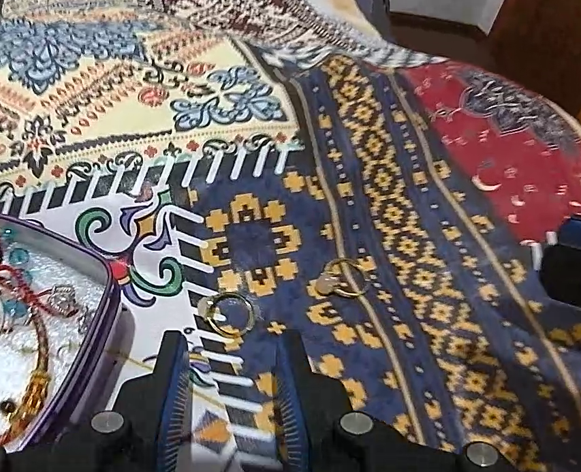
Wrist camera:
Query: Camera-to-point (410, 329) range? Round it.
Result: The z-distance from the camera to point (410, 329) is 17 centimeters.
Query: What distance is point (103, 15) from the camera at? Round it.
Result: In this image, the depth of point (103, 15) is roughly 27 centimeters.
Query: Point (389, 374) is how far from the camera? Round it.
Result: Looking through the camera, point (389, 374) is about 15 centimeters away.
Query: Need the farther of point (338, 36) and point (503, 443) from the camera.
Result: Comparing how far point (338, 36) and point (503, 443) are from the camera, the farther is point (338, 36).
